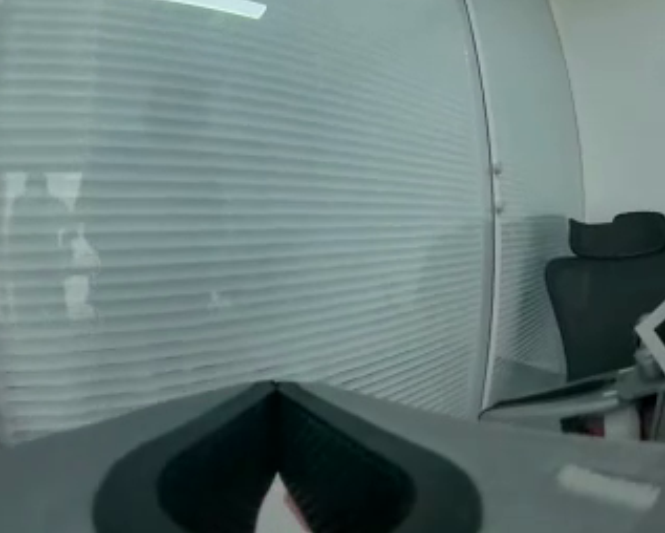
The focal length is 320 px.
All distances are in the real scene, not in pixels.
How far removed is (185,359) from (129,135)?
306 millimetres

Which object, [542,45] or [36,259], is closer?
[36,259]

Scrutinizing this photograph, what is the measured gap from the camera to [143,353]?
35.8cm

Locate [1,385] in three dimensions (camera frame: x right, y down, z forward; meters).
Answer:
(-0.386, 0.163, 0.249)

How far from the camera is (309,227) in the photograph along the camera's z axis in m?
0.49

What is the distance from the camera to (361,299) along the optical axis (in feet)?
1.86

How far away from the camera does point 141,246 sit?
1.126ft

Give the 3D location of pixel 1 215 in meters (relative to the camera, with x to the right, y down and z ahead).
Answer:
(-0.370, -0.047, 0.235)

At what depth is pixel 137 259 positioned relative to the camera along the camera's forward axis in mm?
342

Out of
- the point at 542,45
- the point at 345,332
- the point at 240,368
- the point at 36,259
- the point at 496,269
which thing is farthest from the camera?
the point at 542,45

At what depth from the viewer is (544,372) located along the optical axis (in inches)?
48.67

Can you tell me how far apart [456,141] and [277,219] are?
500 mm

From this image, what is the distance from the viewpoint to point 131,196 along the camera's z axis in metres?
0.33

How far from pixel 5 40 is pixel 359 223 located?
590 mm

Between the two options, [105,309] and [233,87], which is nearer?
[105,309]

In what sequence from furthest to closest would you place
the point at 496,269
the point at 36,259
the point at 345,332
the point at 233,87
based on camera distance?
the point at 496,269
the point at 345,332
the point at 233,87
the point at 36,259

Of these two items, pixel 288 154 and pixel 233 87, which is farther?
pixel 288 154

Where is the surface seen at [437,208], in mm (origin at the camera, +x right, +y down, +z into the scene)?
(227, -120, 672)

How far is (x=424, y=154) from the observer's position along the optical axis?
63.5 cm

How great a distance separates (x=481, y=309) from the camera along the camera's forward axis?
828 mm

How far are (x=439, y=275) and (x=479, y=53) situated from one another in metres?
0.63

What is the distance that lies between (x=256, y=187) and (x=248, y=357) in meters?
0.25

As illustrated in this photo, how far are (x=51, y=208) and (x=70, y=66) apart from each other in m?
0.18
